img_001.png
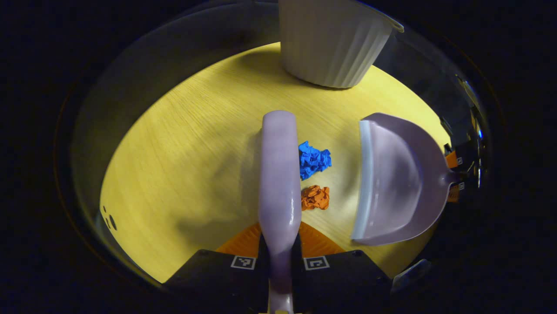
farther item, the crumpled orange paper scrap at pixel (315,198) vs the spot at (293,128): the crumpled orange paper scrap at pixel (315,198)
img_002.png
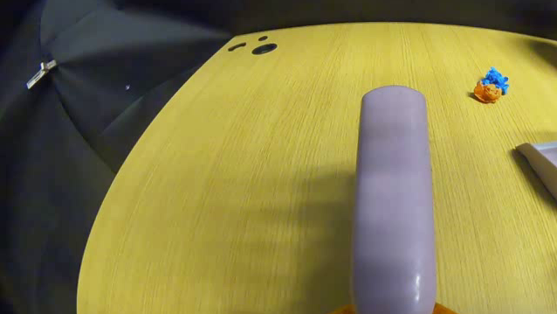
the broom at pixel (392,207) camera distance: 4.0 inches
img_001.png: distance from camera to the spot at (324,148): 7.8 inches
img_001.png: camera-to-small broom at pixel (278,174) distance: 4.3 inches
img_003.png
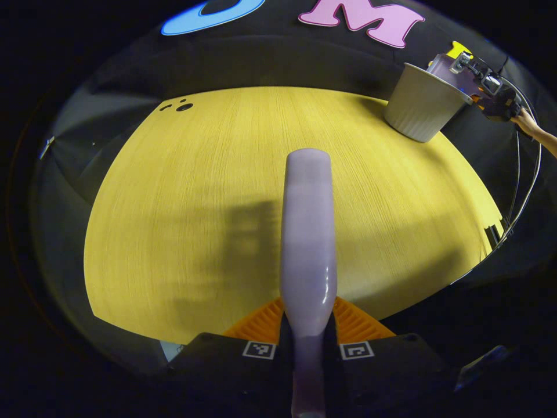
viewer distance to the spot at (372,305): 7.3 inches
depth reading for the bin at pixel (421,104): 10.8 inches
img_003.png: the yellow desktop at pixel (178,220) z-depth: 9.8 inches
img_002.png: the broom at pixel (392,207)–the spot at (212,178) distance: 9.8 inches
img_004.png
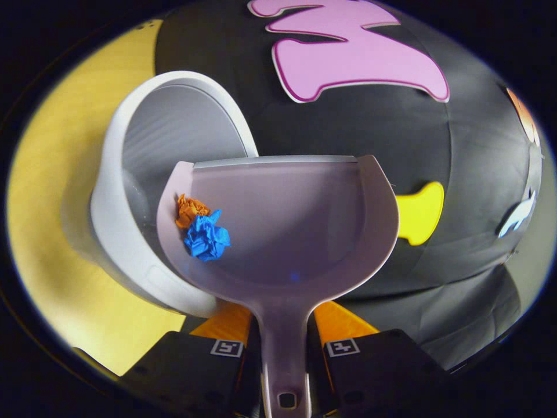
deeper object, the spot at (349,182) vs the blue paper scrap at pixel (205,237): the spot at (349,182)
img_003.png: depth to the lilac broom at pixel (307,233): 4.6 inches
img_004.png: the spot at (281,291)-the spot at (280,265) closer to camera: the spot at (281,291)
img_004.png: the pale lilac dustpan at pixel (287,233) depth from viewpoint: 6.4 inches
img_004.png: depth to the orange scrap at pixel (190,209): 6.0 inches
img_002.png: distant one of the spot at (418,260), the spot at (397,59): the spot at (397,59)
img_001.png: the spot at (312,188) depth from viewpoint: 6.8 inches
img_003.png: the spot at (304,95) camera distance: 18.1 inches
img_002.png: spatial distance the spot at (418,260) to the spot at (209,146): 12.5 inches
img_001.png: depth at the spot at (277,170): 4.4 inches
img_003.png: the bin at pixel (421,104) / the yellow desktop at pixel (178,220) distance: 22.9 inches
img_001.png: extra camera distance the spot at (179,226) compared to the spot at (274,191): 2.2 inches
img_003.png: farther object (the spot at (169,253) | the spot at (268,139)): the spot at (268,139)
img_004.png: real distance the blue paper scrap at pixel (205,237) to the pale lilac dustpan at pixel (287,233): 2.7 inches
